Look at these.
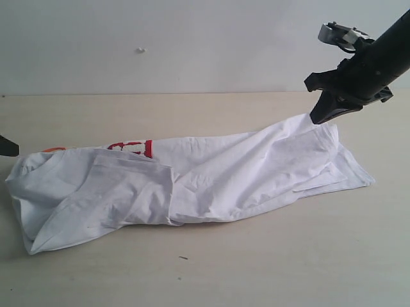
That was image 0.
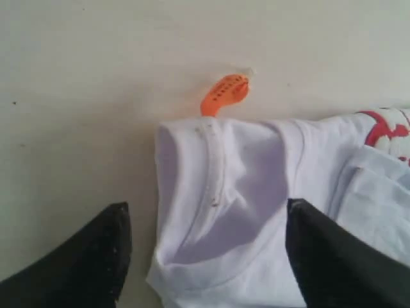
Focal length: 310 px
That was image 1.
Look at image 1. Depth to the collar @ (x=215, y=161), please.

15 centimeters

